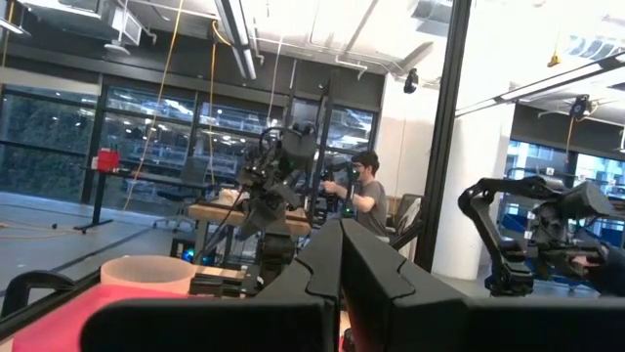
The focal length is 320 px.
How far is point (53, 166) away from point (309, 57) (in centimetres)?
393.5

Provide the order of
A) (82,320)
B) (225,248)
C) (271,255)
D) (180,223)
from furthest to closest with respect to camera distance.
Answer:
(180,223)
(225,248)
(271,255)
(82,320)

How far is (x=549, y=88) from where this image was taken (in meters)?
2.851

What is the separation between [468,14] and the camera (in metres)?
0.763

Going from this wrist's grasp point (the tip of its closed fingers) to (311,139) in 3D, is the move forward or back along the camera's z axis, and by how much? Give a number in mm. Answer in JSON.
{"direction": "forward", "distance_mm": 484}

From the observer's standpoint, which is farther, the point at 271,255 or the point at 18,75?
the point at 18,75

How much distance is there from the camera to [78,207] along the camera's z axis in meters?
4.356

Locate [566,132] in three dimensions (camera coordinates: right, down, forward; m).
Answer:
(3.707, -0.686, 4.598)

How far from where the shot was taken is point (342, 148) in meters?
4.718

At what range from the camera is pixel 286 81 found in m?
4.615

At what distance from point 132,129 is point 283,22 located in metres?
2.588

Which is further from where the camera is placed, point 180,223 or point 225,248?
point 180,223

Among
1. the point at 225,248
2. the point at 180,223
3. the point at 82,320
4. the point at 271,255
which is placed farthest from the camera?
the point at 180,223

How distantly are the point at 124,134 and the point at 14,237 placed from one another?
178.5cm

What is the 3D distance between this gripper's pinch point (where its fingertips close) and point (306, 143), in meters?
0.486

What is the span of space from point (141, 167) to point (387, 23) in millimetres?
3748

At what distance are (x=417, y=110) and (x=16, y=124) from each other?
5.635m

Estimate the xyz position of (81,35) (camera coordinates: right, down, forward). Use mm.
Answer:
(-3284, -2022, 4413)

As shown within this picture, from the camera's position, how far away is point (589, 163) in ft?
15.013

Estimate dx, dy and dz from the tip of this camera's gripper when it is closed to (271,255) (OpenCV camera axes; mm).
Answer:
(-108, 157, 620)

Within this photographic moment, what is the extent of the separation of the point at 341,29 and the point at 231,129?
199.6cm

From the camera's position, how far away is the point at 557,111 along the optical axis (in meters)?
4.575

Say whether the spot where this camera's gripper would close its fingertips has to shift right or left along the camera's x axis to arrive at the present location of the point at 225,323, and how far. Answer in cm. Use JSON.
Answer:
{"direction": "left", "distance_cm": 2.0}

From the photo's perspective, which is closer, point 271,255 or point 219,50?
point 271,255

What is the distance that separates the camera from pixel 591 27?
9.337 ft

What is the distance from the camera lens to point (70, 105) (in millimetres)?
4438

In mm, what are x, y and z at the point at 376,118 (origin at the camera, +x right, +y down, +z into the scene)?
(920, -897, 4706)
